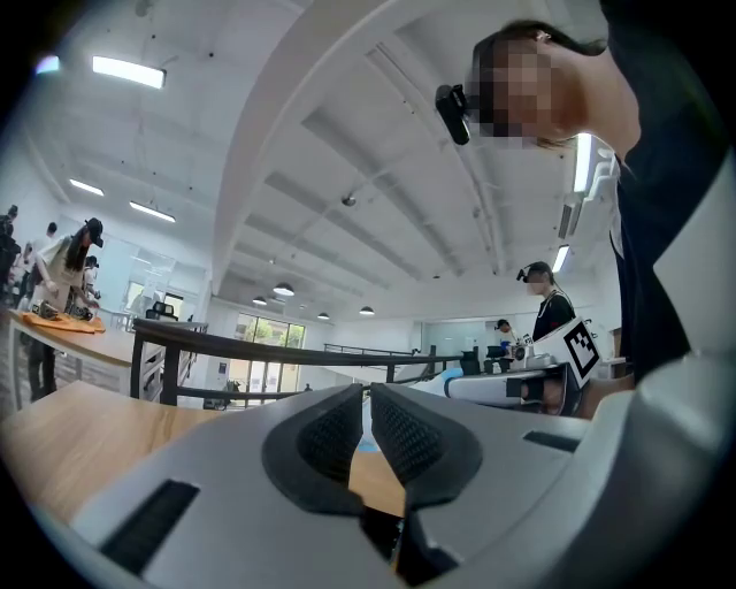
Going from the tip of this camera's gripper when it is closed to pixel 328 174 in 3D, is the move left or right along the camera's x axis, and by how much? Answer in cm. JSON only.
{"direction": "left", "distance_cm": 74.2}

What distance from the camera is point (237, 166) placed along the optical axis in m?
0.978

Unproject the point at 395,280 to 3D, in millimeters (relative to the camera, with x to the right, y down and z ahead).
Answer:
(1096, -686, 7219)

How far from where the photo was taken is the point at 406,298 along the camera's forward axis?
7.021m

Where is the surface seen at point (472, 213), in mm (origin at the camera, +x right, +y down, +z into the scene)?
(1949, -1573, 2842)

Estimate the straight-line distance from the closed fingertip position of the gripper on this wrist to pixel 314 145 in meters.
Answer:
3.327

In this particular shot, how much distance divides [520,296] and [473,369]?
3.374 meters

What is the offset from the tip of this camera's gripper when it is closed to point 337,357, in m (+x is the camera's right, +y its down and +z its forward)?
(-0.209, 0.338, 0.973)

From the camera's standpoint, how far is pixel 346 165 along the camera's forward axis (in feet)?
8.395

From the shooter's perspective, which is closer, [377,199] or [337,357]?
[337,357]

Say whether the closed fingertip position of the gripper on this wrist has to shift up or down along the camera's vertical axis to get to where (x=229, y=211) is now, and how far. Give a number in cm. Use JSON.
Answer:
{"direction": "up", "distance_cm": 101.6}

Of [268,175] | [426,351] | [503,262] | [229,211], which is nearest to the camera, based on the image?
[229,211]

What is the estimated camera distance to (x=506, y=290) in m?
4.759

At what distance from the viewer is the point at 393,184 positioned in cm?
280.4

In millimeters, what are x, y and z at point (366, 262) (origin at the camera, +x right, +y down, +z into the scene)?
(-87, -1176, 6016)

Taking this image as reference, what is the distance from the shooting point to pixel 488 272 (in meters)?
5.216

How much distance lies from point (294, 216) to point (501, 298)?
647.5 cm

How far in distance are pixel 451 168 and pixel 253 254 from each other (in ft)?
19.018

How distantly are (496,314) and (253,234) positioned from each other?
7.725m

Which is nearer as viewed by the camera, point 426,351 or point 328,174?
point 328,174

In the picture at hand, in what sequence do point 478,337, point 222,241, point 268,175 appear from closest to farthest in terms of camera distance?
point 222,241, point 268,175, point 478,337

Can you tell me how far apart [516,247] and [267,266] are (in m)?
7.881

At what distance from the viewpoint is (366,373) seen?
764.8cm

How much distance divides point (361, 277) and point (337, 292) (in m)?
1.963

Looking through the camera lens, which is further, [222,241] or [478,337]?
[478,337]

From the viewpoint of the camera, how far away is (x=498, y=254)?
12.509 feet

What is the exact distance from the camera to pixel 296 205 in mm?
3500
